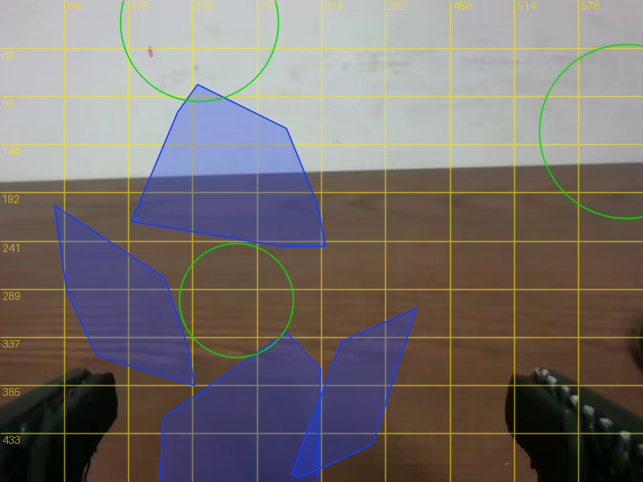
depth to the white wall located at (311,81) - 54.7 cm
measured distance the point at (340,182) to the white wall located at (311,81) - 13.3 cm
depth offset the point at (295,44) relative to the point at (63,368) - 20.9 cm
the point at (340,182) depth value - 57.6 cm
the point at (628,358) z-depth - 31.4 cm
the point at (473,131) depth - 58.7 cm
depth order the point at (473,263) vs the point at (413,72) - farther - The point at (413,72)
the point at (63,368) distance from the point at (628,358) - 41.2 cm
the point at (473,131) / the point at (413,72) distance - 11.8 cm
